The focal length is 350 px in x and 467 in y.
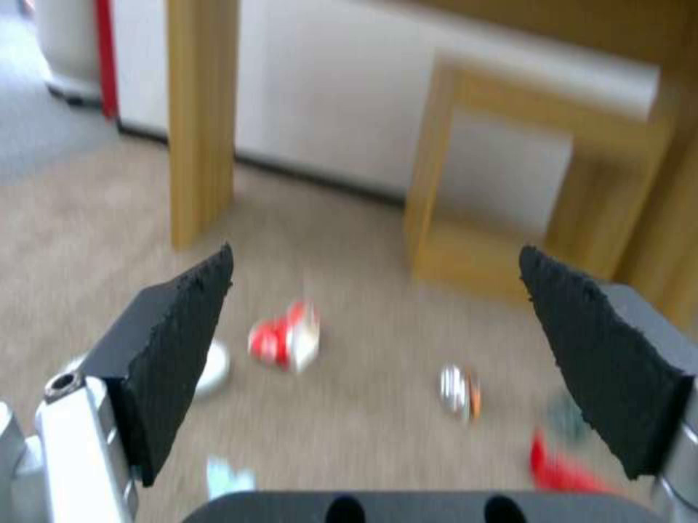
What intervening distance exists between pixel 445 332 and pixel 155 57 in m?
1.326

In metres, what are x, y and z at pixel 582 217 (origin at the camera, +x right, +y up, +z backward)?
(0.765, 0.111, -1.134)

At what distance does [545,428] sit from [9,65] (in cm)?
273.4

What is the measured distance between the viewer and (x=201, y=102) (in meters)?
0.895

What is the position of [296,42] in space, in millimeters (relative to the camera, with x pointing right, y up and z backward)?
(-204, 628, -1313)

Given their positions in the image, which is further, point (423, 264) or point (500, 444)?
point (423, 264)

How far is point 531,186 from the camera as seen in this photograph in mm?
1390

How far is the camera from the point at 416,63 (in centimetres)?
130.9

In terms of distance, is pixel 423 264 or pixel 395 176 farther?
pixel 395 176

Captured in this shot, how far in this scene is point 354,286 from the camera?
3.107ft

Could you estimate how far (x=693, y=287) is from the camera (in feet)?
2.763

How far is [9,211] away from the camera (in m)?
0.885

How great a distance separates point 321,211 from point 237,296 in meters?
0.533

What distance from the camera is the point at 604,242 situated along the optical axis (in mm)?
1020

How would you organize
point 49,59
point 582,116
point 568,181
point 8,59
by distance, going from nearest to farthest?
point 582,116 → point 568,181 → point 49,59 → point 8,59

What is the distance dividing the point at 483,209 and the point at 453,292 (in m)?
0.527

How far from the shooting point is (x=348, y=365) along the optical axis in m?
0.719

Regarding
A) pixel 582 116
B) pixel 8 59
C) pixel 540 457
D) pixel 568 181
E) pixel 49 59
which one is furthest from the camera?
pixel 8 59

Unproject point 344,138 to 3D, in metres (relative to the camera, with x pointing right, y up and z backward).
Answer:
(-0.023, 0.376, -1.402)

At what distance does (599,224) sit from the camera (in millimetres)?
1050

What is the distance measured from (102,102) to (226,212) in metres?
0.913

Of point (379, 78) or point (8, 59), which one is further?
point (8, 59)

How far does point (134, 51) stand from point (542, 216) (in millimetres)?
1699
